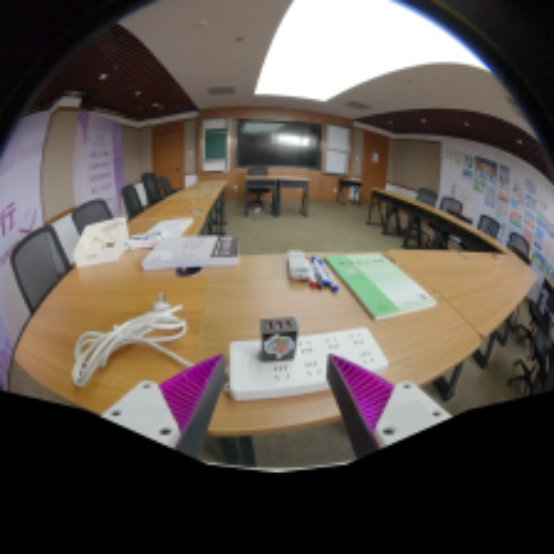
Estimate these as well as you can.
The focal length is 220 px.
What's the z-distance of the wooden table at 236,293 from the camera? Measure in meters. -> Estimated at 0.46 meters.
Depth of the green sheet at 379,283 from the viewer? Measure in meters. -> Around 0.50 meters.
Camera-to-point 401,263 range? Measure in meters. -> I'd say 0.63 meters.
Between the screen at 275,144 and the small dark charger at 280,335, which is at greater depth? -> I think the screen.
